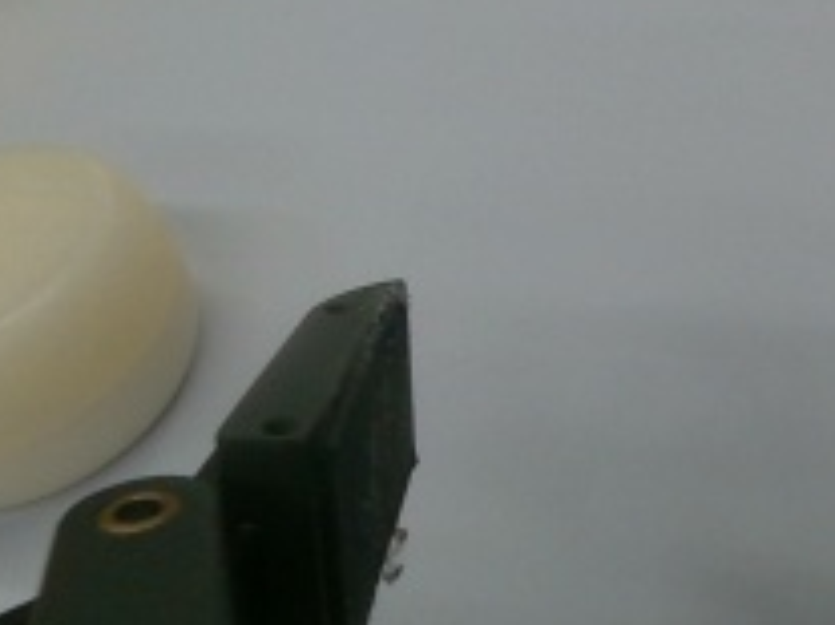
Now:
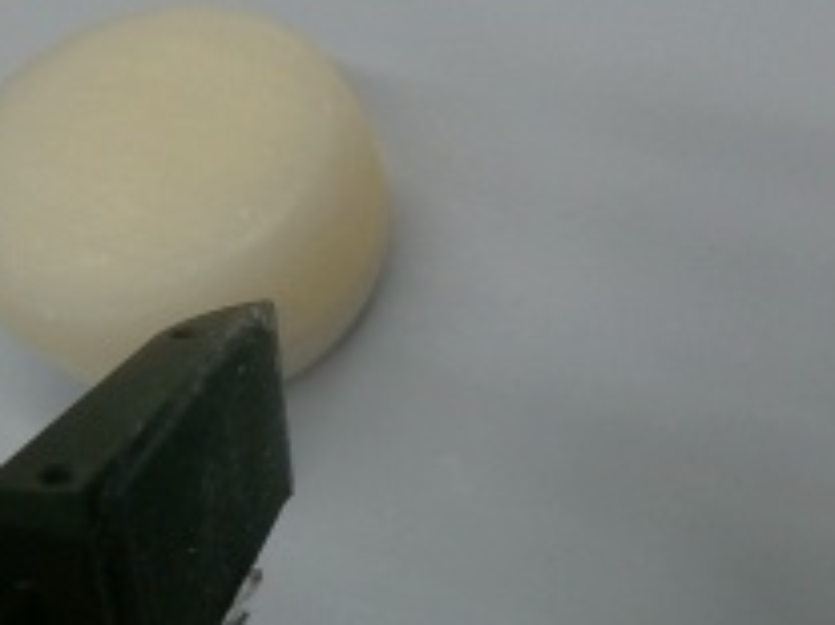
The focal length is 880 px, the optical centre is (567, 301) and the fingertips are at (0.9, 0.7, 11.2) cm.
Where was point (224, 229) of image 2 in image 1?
out of view
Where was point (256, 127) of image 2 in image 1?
[36, 224]
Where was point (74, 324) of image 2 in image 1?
out of view
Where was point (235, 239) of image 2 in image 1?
[5, 316]
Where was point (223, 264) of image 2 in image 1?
out of view
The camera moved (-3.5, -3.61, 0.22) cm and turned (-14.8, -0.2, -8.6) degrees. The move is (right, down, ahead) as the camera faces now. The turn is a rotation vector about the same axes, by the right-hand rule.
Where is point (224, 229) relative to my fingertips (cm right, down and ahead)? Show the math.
In image 1: out of view, so can't triangulate
Depth ≈ 12.8 cm
Right of the camera = (x - centre x) * depth / focal length = (224 - 567) * 12.8 / 880 = -5.0 cm
Down from the camera = (y - centre y) * depth / focal length = (229 - 301) * 12.8 / 880 = -1.0 cm
Offset = (right, down, depth) - fingertips = (-5.0, -1.0, 12.8) - (0.9, 0.7, 11.2) = (-5.9, -1.7, 1.6) cm
Between the fingers? no
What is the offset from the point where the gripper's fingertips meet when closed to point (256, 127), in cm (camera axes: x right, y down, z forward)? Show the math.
In image 1: (36, 224)
Lens distortion: small
Without the rotation = (36, 224) rotated by (14.8, 0.2, 8.6) degrees = (39, -101)
Shift in y = -101 - 127 = -228 px
Pixels from centre = -101 - 301 = -402 px
Depth = (focal length * move down - pixels from centre * move ahead) / shift = (880 * (-3.61) - (-402) * 0.22) / (-228) = (-3176.8 - (-88.44)) / (-228) = -3088.36 / (-228) = 13.5 cm
Right of the camera = (x - centre x) * depth / focal length = (256 - 567) * 13.5 / 880 = -4.8 cm
Down from the camera = (y - centre y) * depth / focal length = (127 - 301) * 13.5 / 880 = -2.7 cm
Offset = (right, down, depth) - fingertips = (-4.8, -2.7, 13.5) - (0.9, 0.7, 11.2) = (-5.7, -3.4, 2.3) cm
Between the fingers? no
